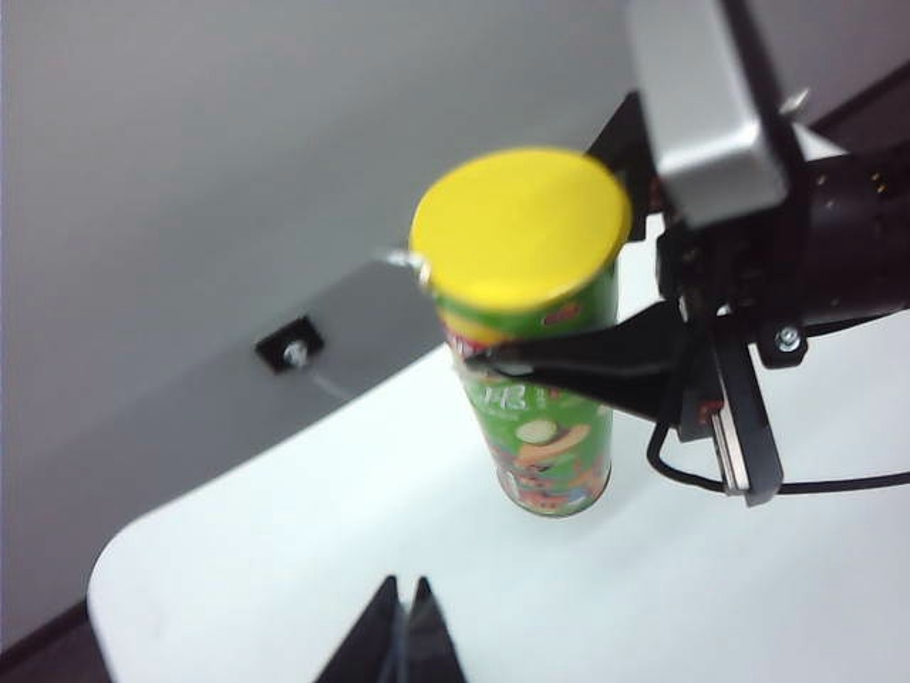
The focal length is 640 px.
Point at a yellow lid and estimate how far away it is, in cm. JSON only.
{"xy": [514, 231], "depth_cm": 21.6}
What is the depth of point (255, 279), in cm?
85.5
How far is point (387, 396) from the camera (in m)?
0.528
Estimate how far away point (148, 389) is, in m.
0.885
